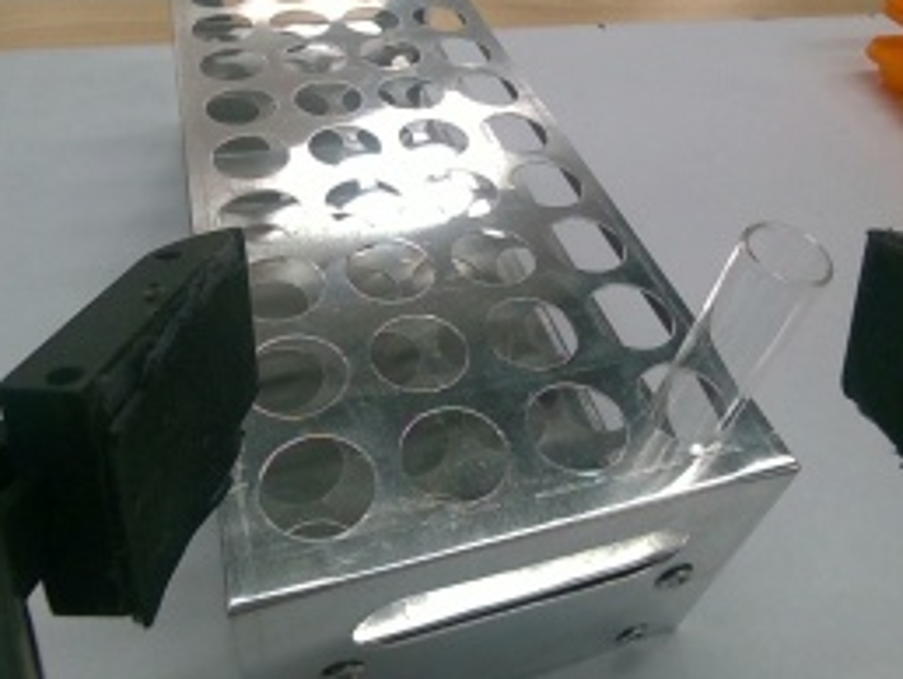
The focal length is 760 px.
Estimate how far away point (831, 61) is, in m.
0.436
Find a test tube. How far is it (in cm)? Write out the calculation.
Pixel: (778, 267)
Edge pixels: (702, 314), (772, 360)
Size in the image = √((772 - 702)² + (360 - 314)²) = 84 px
True size ≈ 1.3 cm
Depth = focal length · true size / size in the image = 760 · 1.3 / 84 = 11.8 cm
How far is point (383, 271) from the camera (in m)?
0.163
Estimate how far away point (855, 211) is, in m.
0.330
